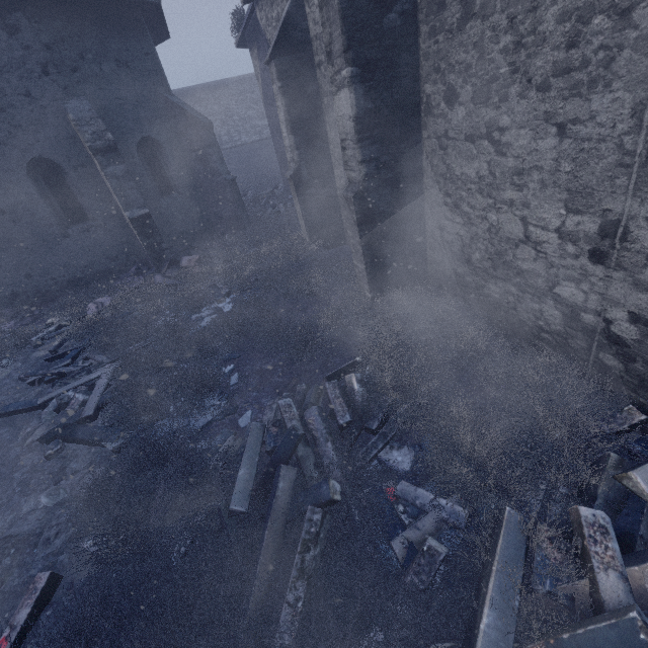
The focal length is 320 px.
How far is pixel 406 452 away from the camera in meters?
3.66

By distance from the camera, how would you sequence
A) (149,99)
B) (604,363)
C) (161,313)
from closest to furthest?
(604,363) < (161,313) < (149,99)

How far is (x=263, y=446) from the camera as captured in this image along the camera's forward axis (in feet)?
13.8

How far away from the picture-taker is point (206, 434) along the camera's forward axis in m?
4.43

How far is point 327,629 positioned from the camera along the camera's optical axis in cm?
238

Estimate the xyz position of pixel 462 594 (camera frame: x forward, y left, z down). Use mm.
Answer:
(2400, -1024, 2007)

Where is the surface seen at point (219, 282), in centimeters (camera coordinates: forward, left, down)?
(902, 292, -114)

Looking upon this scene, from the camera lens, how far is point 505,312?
457 centimetres

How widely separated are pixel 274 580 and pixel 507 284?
426cm

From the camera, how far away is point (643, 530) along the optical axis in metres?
2.46

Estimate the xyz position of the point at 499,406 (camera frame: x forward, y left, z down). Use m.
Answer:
(3.80, -2.06, 0.97)

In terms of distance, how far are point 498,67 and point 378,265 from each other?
301cm

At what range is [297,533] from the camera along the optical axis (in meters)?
3.02

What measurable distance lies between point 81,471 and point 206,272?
5.92 meters

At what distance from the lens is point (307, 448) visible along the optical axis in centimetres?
369

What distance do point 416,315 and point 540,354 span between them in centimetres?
178

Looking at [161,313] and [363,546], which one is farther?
[161,313]

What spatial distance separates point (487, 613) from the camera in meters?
2.13

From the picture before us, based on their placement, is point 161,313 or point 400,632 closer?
point 400,632

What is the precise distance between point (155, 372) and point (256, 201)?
1340 centimetres

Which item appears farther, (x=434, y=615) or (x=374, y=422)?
(x=374, y=422)

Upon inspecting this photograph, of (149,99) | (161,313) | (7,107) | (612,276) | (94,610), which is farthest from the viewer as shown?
(149,99)

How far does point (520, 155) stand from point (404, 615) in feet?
14.4
